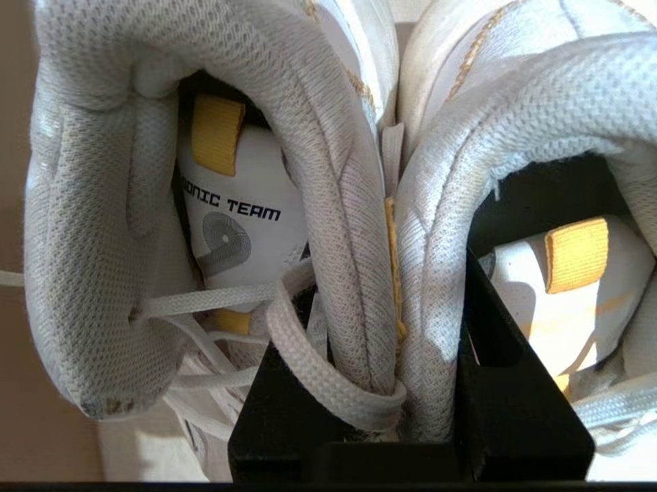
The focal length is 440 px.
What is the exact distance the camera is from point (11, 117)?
0.275m

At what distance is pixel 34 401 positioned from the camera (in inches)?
12.01

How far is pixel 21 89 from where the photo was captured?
0.272 m

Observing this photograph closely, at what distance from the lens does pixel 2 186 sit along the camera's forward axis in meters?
0.283

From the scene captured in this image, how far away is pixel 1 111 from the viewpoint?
0.274 meters

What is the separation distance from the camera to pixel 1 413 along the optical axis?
30.6 centimetres

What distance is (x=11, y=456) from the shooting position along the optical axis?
30.9 centimetres
